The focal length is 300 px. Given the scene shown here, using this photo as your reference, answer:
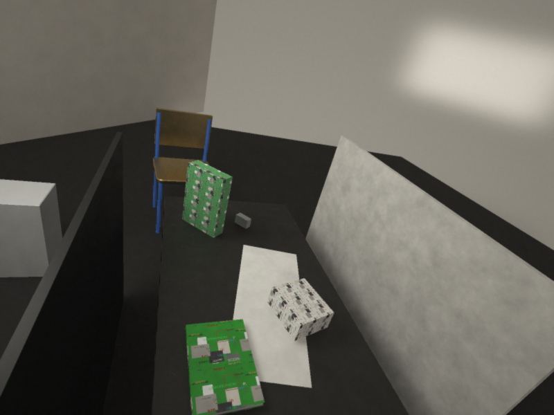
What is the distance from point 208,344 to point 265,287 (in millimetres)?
311

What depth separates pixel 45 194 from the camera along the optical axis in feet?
5.216

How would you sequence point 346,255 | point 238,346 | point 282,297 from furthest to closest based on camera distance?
point 346,255
point 282,297
point 238,346

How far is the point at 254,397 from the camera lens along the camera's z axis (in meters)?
0.714

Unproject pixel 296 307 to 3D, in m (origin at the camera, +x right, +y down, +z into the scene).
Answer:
(0.061, 0.309, 0.922)

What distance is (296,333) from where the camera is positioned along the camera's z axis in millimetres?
881

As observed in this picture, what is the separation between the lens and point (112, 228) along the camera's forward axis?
1161mm

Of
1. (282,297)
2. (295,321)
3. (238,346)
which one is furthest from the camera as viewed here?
(282,297)

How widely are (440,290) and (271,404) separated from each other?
62.0cm

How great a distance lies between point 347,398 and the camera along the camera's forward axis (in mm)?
785

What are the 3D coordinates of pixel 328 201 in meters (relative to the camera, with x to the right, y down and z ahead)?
(0.282, -0.032, 1.632)

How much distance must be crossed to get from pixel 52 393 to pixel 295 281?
0.676 m

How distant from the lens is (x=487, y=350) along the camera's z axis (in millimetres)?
806

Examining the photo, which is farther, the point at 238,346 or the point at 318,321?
the point at 318,321

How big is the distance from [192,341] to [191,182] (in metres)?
0.629

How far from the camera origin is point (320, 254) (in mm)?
1681

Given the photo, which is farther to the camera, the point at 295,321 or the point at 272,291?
the point at 272,291

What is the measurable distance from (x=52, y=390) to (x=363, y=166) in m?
1.264

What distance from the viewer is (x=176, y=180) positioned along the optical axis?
6.993ft

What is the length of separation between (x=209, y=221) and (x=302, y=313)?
0.549 metres

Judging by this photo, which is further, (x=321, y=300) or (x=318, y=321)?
(x=321, y=300)

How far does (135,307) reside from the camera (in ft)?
5.521

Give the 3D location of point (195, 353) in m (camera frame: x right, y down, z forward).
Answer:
(-0.211, 0.379, 0.775)
